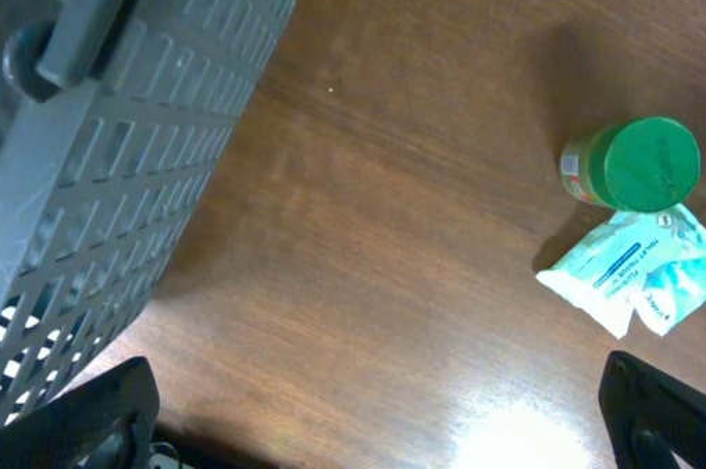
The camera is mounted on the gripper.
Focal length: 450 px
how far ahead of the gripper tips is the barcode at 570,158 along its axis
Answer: Looks like 0.276 m.
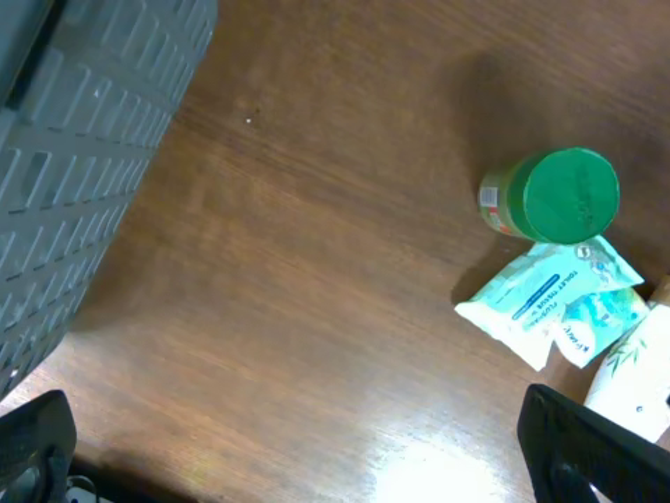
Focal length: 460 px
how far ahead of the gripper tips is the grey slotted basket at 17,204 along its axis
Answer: Looks like 0.101 m.
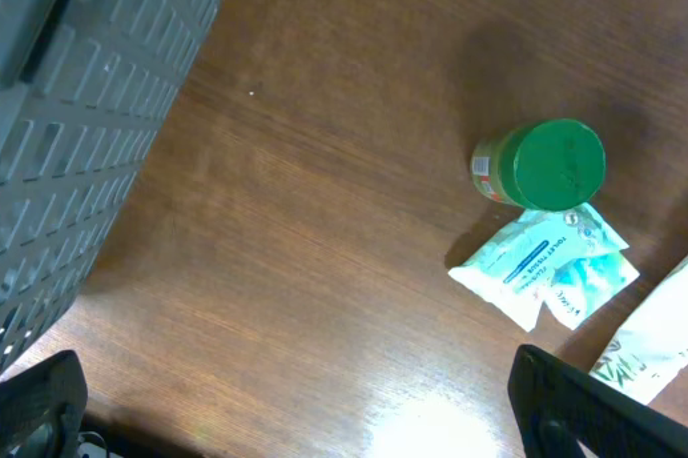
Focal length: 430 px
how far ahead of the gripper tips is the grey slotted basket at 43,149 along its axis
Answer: Looks like 0.105 m.
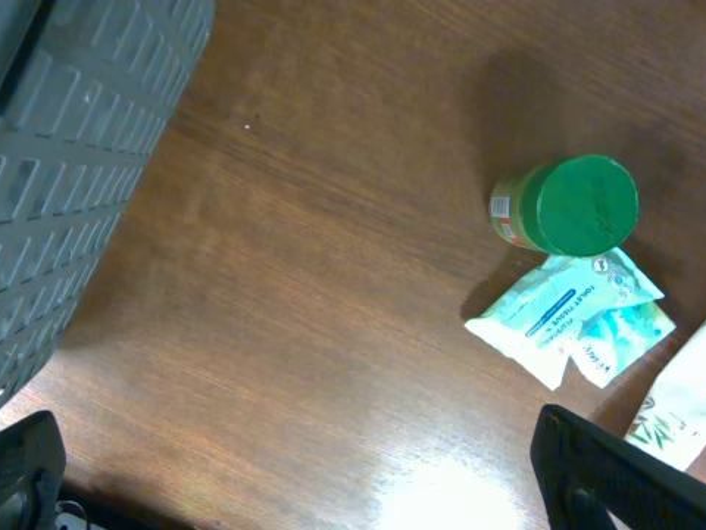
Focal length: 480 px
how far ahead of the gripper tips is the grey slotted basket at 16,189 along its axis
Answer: Looks like 0.105 m.
